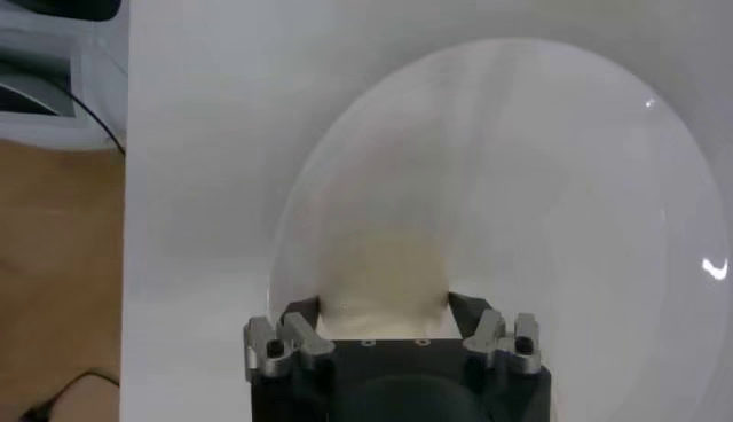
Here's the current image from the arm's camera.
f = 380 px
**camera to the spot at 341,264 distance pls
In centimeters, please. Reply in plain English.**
Along the camera's viewing axis, the spot at 341,264 is 25 cm out.

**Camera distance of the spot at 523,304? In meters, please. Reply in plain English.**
Relative to the camera, the spot at 523,304 sits at a depth of 0.26 m.

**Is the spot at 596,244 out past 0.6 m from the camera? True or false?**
False

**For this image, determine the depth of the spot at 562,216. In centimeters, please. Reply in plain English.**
The spot at 562,216 lies at roughly 26 cm from the camera.

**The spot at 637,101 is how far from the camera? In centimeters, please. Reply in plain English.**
In this image, the depth of the spot at 637,101 is roughly 24 cm.

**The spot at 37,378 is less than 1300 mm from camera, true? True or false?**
True

